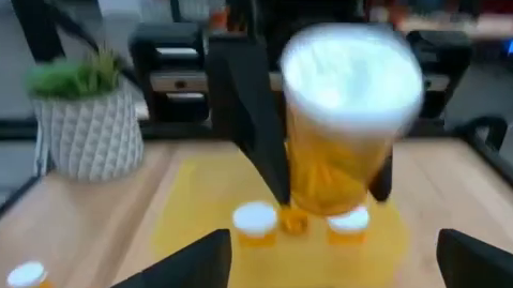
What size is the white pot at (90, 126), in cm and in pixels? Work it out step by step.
Real span ≈ 12.1 cm
Opposite edges: (84, 99), (96, 180)
Span in pixels = √((96 − 84)² + (180 − 99)²) = 82 px
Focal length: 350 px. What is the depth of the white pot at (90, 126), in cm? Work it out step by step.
Depth = focal length × real span ÷ span in pixels = 350 × 12.1 ÷ 82 = 51.6 cm
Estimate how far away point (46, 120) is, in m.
0.47
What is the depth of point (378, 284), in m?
0.37
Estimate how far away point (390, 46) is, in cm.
11.6
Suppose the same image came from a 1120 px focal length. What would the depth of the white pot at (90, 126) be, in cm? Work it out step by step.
Depth = focal length × real span ÷ span in pixels = 1120 × 12.1 ÷ 82 = 165.3 cm
